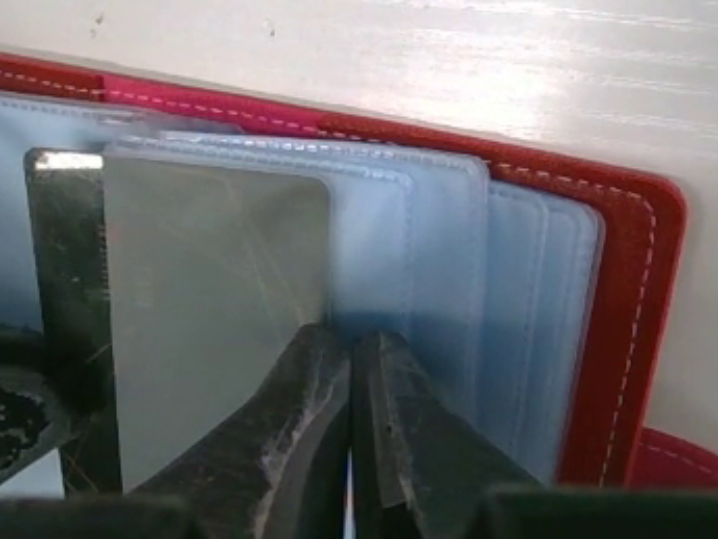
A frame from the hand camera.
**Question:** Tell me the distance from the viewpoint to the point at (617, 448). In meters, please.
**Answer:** Maybe 0.142m.

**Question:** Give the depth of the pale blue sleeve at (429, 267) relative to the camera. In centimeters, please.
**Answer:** I'd say 14.1cm.

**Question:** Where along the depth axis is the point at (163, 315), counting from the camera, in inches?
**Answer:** Somewhere near 6.5in.

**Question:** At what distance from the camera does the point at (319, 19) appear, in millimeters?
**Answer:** Maybe 142mm.

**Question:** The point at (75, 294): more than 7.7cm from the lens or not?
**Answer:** yes

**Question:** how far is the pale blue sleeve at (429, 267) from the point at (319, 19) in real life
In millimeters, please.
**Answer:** The distance is about 43mm.

